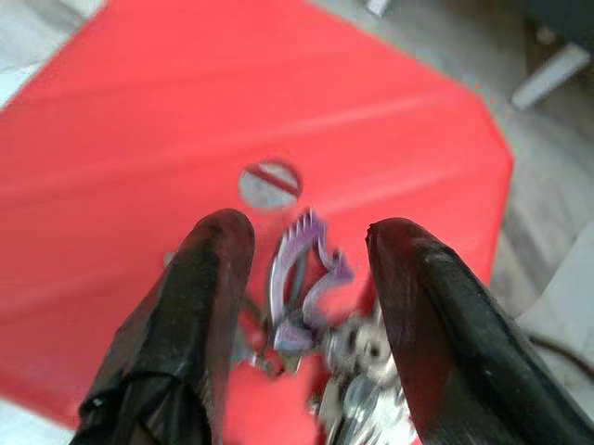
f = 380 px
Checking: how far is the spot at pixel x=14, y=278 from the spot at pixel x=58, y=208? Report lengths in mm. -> That's roughly 30 millimetres.
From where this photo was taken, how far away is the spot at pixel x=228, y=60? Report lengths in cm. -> Close to 18.8 centimetres.
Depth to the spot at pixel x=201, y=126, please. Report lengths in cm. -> That's 17.3 centimetres.
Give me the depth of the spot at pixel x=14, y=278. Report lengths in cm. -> Estimated at 13.8 centimetres.
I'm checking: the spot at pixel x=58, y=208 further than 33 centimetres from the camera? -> no
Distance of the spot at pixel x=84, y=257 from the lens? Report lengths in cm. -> 14.5 centimetres, roughly.
